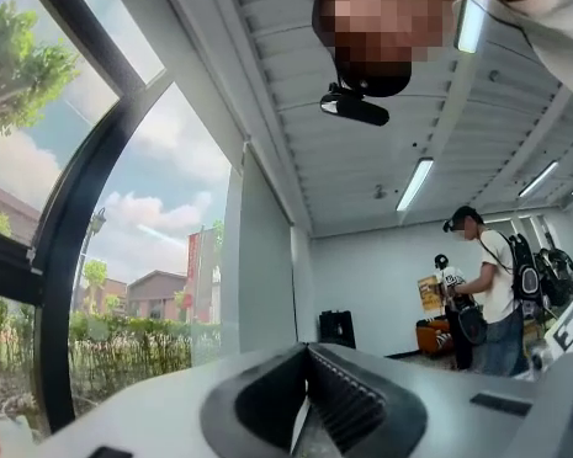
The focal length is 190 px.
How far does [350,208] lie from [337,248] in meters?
0.928

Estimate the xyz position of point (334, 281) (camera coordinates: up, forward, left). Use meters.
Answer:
(-1.051, 3.539, -0.966)

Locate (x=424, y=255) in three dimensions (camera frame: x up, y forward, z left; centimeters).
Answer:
(-49.2, 324.6, -287.4)

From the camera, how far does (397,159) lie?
7.463 feet

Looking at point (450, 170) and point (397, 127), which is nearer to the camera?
point (397, 127)

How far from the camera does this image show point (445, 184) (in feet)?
8.660

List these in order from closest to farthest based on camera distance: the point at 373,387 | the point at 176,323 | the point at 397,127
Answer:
1. the point at 373,387
2. the point at 176,323
3. the point at 397,127

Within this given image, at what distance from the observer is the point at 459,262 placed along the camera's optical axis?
294.7cm

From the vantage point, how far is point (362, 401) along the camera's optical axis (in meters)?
0.050

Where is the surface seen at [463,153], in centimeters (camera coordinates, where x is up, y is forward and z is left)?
(122.1, 199.2, -256.7)

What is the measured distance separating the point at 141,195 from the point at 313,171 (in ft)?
7.355

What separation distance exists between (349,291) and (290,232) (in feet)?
5.490

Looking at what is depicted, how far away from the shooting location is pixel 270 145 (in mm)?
1872

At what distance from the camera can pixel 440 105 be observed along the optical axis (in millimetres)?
1478

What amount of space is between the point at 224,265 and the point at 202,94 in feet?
3.611

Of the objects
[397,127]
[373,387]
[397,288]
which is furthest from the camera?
[397,288]

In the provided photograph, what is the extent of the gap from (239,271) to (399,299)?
3289mm

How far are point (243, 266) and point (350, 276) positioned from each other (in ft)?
9.380

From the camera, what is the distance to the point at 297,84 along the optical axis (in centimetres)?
150.6

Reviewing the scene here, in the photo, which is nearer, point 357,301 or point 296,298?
point 296,298

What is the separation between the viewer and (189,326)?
69.6 centimetres

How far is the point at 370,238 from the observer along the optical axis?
3744mm

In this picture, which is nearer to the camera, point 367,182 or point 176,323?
point 176,323
